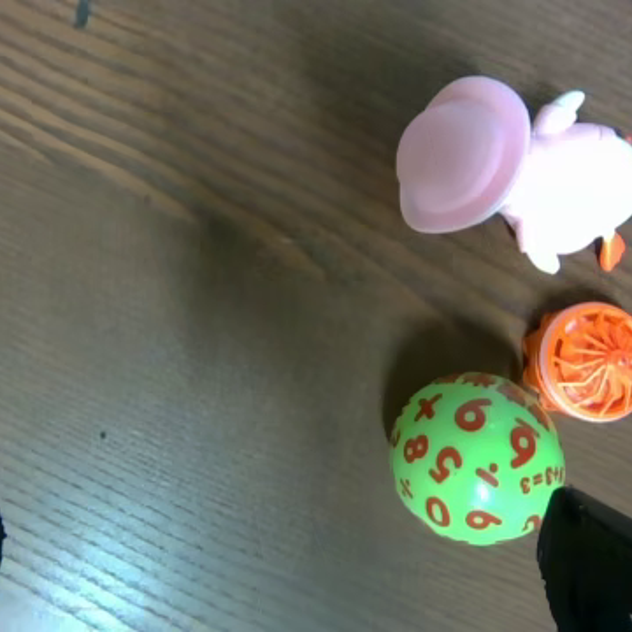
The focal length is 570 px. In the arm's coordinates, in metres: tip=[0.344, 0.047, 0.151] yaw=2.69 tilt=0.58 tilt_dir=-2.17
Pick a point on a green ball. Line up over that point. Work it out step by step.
Green ball: pixel (476, 460)
Spot straight below the gripper: (223, 434)
Gap right in the picture ≈ 0.087 m
Gap up in the picture ≈ -0.003 m
Picture right, in the arm's axes = (cos(yaw), sin(yaw)) = (cos(2.69), sin(2.69)) = (-0.900, 0.436)
Picture up, in the arm's axes = (-sin(yaw), cos(yaw)) = (-0.436, -0.900)
Move = gap right × picture right + gap up × picture up = 0.087 × (-0.900, 0.436) + (-0.003) × (-0.436, -0.900) = (-0.077, 0.041) m
New position = tip + move = (0.344, 0.047) + (-0.077, 0.041) = (0.267, 0.088) m
Length of the move = √((-0.077)² + 0.041²) = 0.087 m
Already lined up (within 0.02 m)? 0.087 ≥ 0.02, so no
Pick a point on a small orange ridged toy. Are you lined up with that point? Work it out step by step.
Small orange ridged toy: pixel (590, 359)
Spot straight below the gripper: (223, 434)
Gap right in the picture ≈ 0.157 m
Gap up in the picture ≈ 0.034 m
Picture right, in the arm's axes = (cos(yaw), sin(yaw)) = (cos(2.69), sin(2.69)) = (-0.900, 0.436)
Picture up, in the arm's axes = (-sin(yaw), cos(yaw)) = (-0.436, -0.900)
Move = gap right × picture right + gap up × picture up = 0.157 × (-0.900, 0.436) + 0.034 × (-0.436, -0.900) = (-0.156, 0.038) m
New position = tip + move = (0.344, 0.047) + (-0.156, 0.038) = (0.188, 0.085) m
Length of the move = √((-0.156)² + 0.038²) = 0.161 m
Lined up (within 0.02 m)? 0.161 ≥ 0.02, so no
